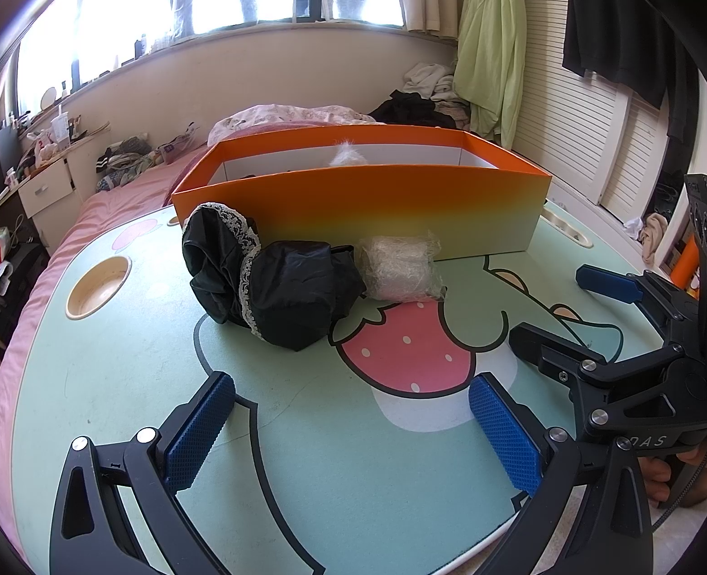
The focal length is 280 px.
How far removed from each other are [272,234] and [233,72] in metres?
1.339

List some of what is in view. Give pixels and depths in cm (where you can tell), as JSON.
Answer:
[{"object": "clear crinkled plastic packet", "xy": [400, 269]}, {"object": "orange box", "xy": [366, 205], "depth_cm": 14.2}, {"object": "mint cartoon-print table", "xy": [307, 445], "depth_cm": 9.5}]

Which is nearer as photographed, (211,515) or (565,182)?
(211,515)

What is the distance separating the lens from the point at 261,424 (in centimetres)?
10.1

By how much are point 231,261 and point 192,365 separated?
0.057m

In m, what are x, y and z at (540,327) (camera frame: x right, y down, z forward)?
(0.113, 0.023, 0.139)

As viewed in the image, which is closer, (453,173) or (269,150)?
(453,173)

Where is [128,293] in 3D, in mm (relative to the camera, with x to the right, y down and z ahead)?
(-166, 3, 157)

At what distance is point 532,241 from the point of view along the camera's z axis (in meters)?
0.211

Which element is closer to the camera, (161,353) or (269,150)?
(161,353)

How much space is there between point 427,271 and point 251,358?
10.2 centimetres

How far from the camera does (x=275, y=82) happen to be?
1.012 metres

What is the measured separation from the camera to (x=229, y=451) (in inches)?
3.53

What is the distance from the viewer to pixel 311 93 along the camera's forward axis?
3.585 feet

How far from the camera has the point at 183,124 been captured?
99.5 cm

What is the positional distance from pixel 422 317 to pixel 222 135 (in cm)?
71.8

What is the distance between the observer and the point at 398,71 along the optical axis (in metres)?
1.088

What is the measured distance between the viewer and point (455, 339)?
0.443ft
